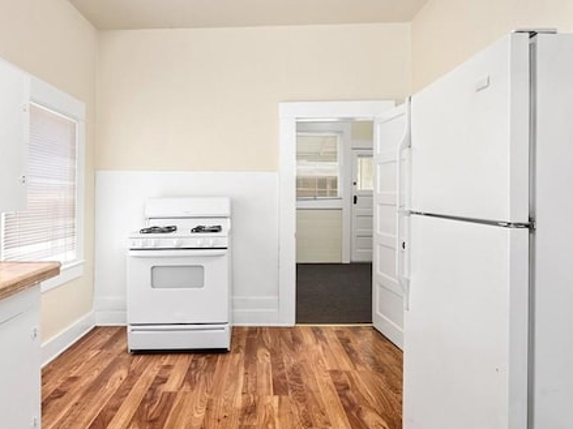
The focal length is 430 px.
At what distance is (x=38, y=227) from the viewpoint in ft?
9.48

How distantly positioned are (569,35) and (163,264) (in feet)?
8.90

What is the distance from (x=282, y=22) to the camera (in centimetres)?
370

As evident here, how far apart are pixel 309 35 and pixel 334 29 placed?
23cm

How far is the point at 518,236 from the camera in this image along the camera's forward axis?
1183 mm

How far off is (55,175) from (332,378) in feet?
8.07

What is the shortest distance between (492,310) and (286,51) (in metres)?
3.14

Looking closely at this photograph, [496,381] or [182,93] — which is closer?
[496,381]

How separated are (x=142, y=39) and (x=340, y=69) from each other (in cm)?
181

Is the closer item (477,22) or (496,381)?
(496,381)

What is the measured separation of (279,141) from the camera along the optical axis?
3850mm

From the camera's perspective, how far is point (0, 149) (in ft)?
5.91

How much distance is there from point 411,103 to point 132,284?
2314 millimetres

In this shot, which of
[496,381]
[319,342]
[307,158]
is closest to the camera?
[496,381]

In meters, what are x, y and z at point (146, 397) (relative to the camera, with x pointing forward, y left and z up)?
(2.48, 0.81, -1.05)

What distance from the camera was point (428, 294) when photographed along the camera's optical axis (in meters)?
1.70

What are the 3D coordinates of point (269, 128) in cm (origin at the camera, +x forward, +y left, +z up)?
(386, 16, 79)

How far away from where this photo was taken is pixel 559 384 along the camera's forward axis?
1.22m

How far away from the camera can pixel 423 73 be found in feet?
11.7

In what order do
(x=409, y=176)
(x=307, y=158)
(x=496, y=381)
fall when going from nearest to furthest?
(x=496, y=381)
(x=409, y=176)
(x=307, y=158)

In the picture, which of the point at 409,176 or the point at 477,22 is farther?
the point at 477,22

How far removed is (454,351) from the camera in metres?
1.50

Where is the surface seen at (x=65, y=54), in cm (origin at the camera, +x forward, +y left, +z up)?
(313, 170, 124)
